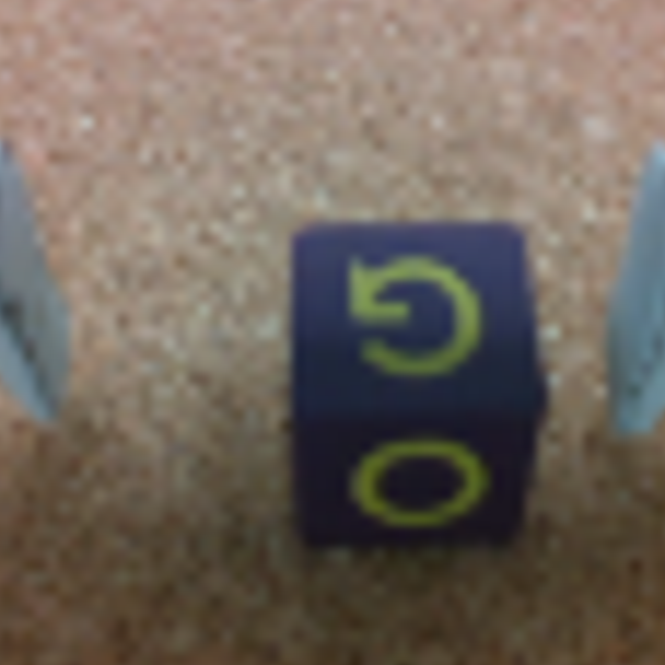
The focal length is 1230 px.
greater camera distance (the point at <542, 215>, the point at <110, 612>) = point at <542, 215>
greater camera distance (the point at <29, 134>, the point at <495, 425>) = point at <29, 134>
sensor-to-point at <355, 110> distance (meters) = 0.236
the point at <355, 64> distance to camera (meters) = 0.244
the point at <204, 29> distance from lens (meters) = 0.250
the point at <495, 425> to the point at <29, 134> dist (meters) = 0.124
